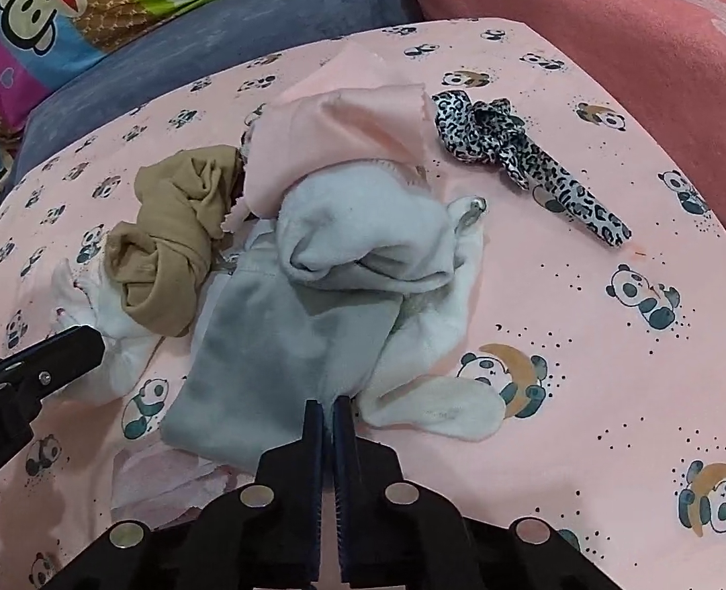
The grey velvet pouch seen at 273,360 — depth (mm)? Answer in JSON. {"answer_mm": 137}
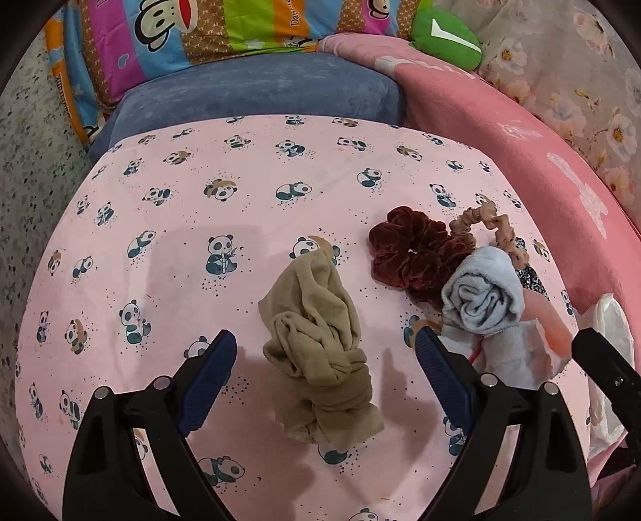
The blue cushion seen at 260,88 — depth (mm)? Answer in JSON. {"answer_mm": 388}
